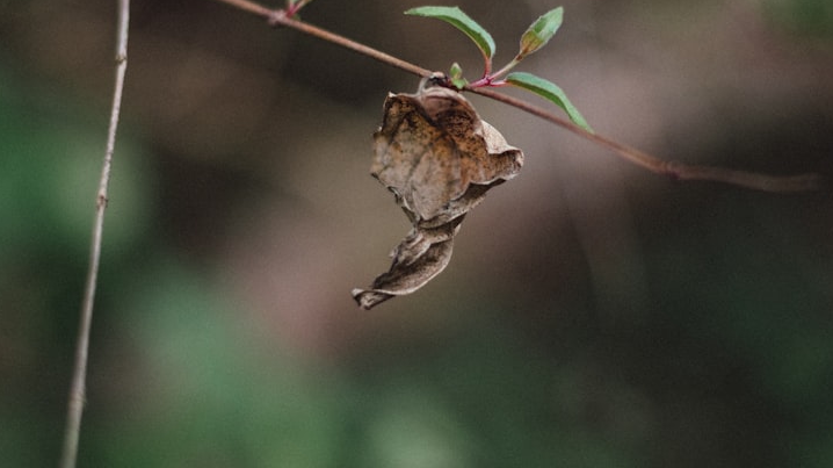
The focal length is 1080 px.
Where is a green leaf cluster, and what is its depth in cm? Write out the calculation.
Location: (506, 74)
Opposite edges: (418, 7), (592, 130)
Span in pixels = √((592 − 418)² + (130 − 7)²) = 213 px
True span ≈ 3.9 cm
Distance from the camera = focal length × true span ÷ span in pixels = 1080 × 3.9 ÷ 213 = 19.8 cm
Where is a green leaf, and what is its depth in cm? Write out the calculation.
Location: (458, 24)
Opposite edges: (411, 8), (493, 44)
Span in pixels = √((493 − 411)² + (44 − 8)²) = 90 px
True span ≈ 1.6 cm
Distance from the camera = focal length × true span ÷ span in pixels = 1080 × 1.6 ÷ 90 = 19.2 cm
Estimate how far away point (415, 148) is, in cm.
20.0
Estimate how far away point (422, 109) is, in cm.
19.5
